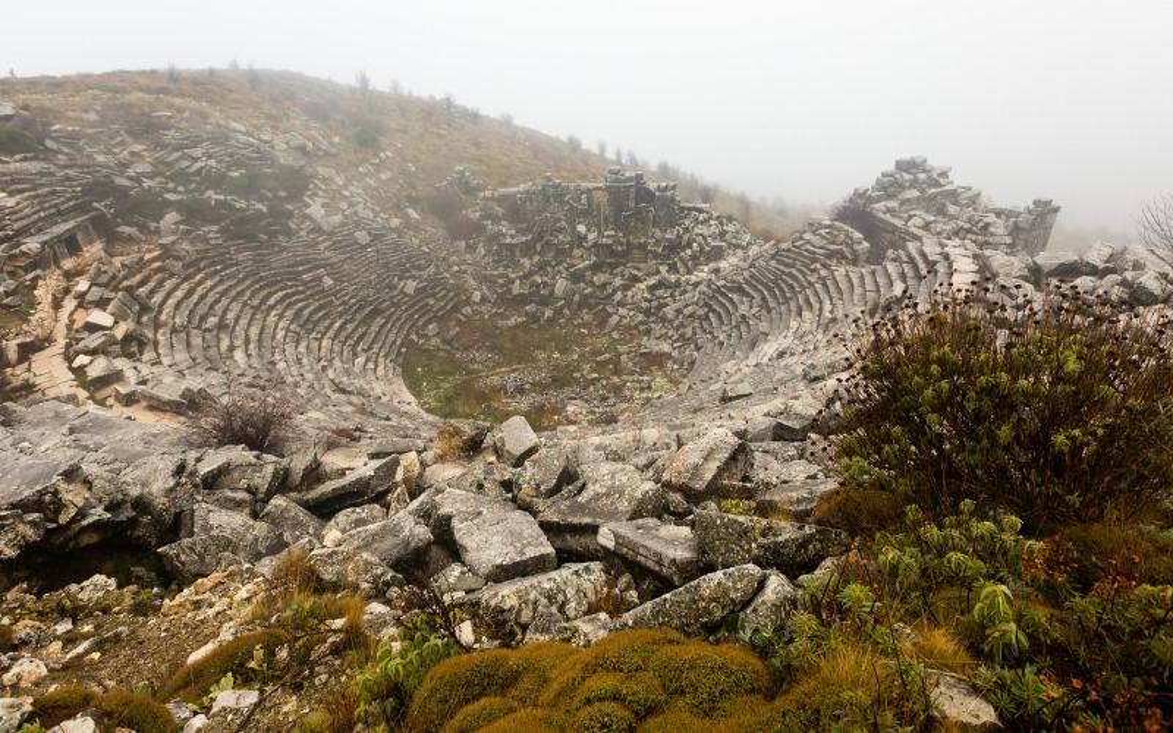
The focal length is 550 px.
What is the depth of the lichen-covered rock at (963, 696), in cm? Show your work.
Edge pixels: (925, 671), (989, 729)
Physical span ≈ 34.3 cm
Span in pixels = √((989 − 925)² + (729 − 671)²) = 86 px
Distance from the camera = focal length × physical span / span in pixels = 550 × 34.3 / 86 = 219.4 cm
